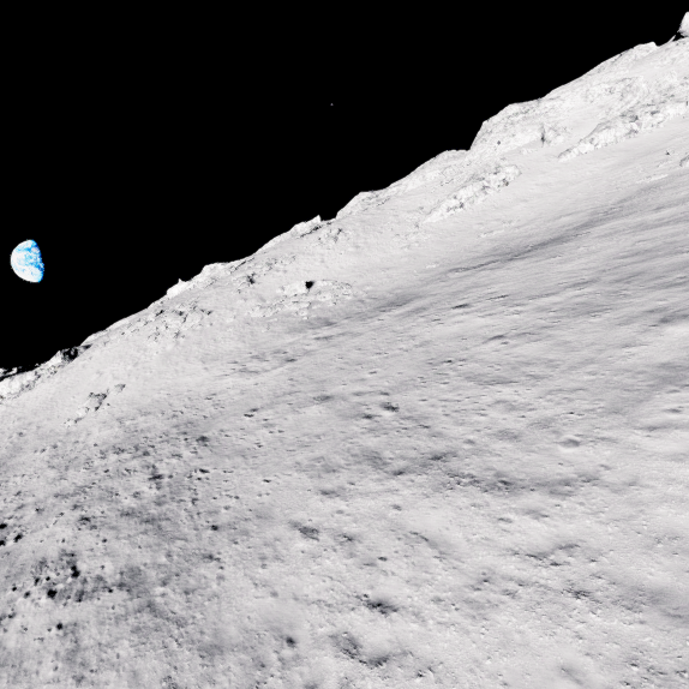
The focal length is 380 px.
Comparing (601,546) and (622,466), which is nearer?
(601,546)

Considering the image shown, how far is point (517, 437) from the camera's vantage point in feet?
38.3

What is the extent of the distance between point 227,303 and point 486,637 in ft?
130

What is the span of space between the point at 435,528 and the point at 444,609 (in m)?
2.04

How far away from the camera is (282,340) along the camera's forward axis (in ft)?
103

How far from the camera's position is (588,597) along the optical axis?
7.24 meters

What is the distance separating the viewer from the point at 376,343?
22527 millimetres

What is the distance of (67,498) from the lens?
60.1 feet

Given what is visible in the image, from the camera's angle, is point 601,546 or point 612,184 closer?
point 601,546

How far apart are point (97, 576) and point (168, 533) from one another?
2371mm

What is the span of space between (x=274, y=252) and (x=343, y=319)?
85.9 feet

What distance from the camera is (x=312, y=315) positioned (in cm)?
3433

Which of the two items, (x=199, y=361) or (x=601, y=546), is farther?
(x=199, y=361)

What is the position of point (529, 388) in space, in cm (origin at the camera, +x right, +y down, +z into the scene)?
(643, 155, 1353)

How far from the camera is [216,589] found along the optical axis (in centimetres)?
1010

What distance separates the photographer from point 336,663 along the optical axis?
7555mm

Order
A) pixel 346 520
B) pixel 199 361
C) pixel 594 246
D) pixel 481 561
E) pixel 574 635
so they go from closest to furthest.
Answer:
1. pixel 574 635
2. pixel 481 561
3. pixel 346 520
4. pixel 594 246
5. pixel 199 361

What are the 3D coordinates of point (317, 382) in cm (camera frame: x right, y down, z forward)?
(-148, 206, 2049)

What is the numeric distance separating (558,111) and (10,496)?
2837 inches

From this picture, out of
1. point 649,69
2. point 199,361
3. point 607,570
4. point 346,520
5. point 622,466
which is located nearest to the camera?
point 607,570

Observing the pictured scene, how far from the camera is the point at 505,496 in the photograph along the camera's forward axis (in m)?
9.92

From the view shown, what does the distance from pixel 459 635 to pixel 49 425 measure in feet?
124

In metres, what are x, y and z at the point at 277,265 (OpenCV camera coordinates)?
(-8.30, -9.62, 47.57)
